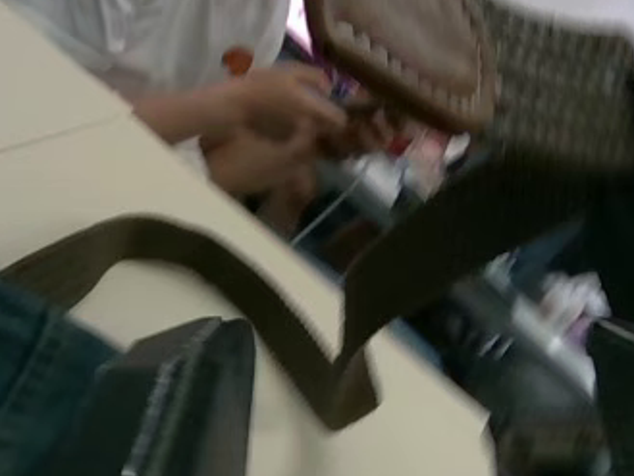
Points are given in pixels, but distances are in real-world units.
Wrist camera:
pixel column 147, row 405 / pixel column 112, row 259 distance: 12.4 inches.
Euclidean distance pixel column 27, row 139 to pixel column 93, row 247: 3.4 inches.
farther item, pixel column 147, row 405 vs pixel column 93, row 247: Pixel column 93, row 247.
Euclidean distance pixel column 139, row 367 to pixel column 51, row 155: 14.2 inches.
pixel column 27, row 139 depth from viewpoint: 16.1 inches.
